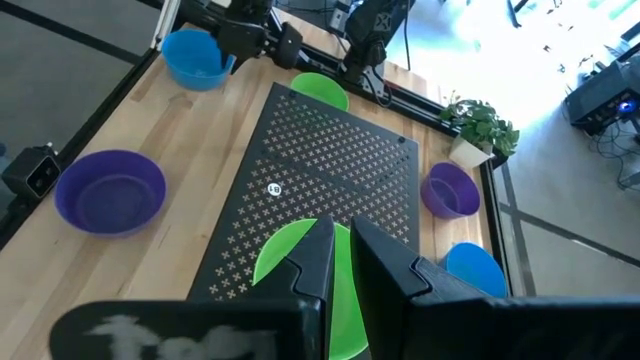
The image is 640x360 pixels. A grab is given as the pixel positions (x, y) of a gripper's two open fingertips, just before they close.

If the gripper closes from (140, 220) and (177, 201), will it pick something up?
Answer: No

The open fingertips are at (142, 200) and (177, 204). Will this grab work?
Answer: Yes

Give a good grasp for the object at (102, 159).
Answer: [[146, 194], [173, 187]]

